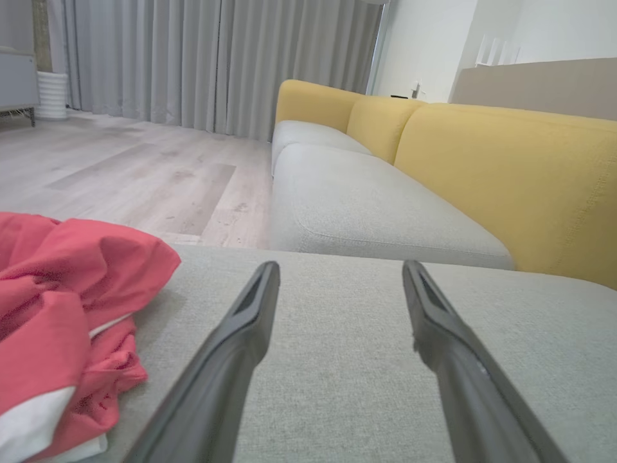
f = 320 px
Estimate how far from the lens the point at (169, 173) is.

The estimated depth of the point at (169, 173) from the camera is 190.1 cm.

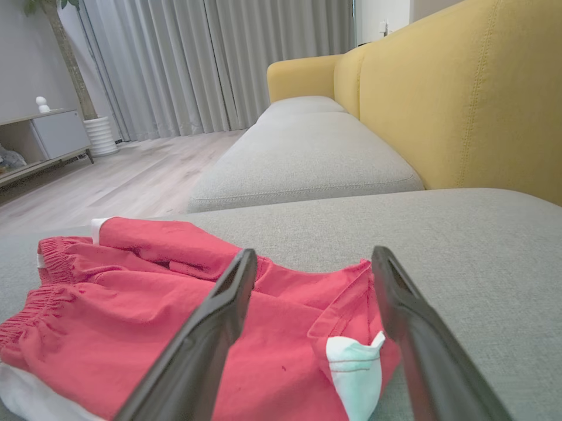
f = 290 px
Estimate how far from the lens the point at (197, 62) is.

The estimated depth of the point at (197, 62) from the camera is 343.5 cm.

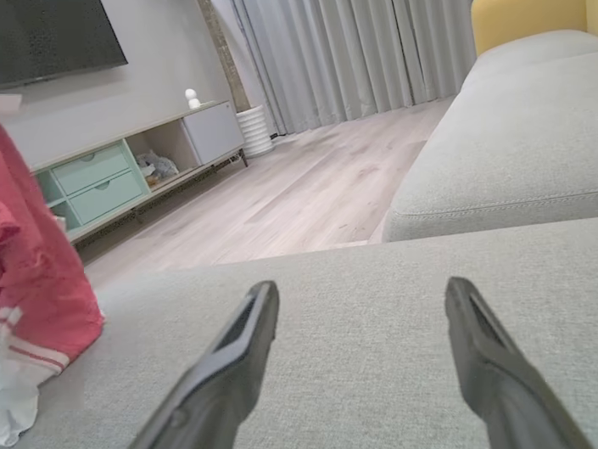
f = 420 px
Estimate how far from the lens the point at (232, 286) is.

The estimated depth of the point at (232, 286) from the camera is 45.7 cm.

